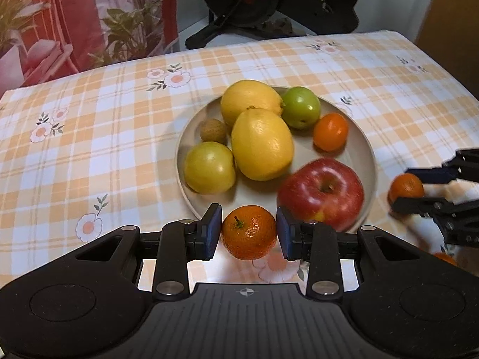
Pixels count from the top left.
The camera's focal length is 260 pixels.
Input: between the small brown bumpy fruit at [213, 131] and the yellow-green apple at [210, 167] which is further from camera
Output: small brown bumpy fruit
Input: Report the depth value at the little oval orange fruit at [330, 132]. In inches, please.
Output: 10.2
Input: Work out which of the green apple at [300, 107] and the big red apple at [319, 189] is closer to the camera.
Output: big red apple
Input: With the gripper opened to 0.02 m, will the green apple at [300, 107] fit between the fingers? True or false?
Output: false
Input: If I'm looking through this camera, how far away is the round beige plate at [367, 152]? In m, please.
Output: 0.254
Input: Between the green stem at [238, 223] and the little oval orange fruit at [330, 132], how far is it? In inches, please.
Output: 6.2
